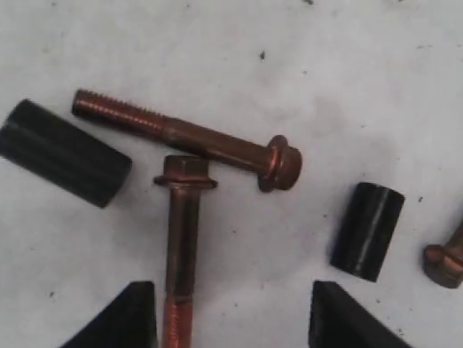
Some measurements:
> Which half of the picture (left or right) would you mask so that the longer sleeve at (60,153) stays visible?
right
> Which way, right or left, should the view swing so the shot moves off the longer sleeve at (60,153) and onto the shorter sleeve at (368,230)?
right
